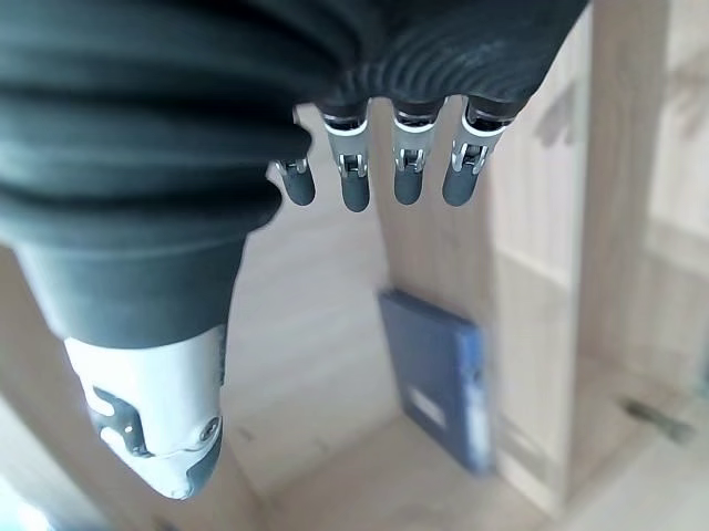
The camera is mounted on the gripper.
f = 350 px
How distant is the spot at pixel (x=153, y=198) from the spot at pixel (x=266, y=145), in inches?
Just about 0.8 inches.
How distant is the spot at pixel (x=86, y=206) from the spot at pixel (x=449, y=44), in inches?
Just about 2.6 inches.
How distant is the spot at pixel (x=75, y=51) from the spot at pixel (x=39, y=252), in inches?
Just about 1.2 inches.
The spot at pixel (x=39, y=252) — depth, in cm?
About 5.4 centimeters from the camera.
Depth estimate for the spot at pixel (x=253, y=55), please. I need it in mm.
48 millimeters, roughly.
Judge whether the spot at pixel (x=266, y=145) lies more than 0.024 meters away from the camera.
Yes.
